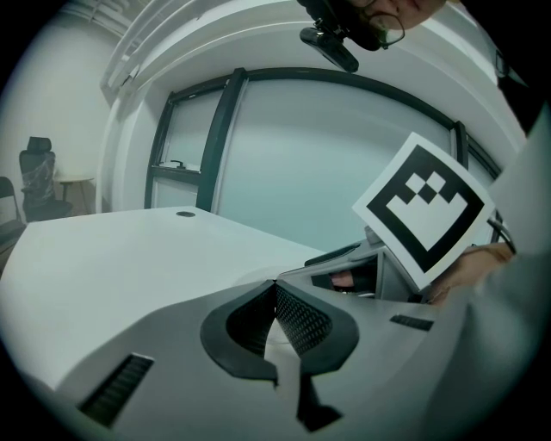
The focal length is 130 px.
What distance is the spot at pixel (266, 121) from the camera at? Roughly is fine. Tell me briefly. It's about 733 mm away.
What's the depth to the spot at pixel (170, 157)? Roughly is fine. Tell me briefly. Around 1053 mm.
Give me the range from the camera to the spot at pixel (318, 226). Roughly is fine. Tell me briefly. Depth: 737 mm.
